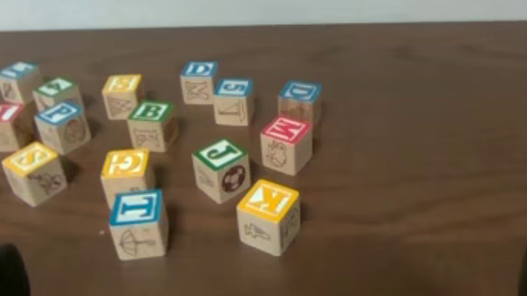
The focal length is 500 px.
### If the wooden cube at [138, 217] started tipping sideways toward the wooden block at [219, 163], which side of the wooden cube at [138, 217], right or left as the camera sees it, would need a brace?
right

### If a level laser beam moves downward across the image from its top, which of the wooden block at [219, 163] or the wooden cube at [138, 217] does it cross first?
the wooden block

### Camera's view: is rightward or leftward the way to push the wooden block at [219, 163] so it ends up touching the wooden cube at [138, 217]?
leftward

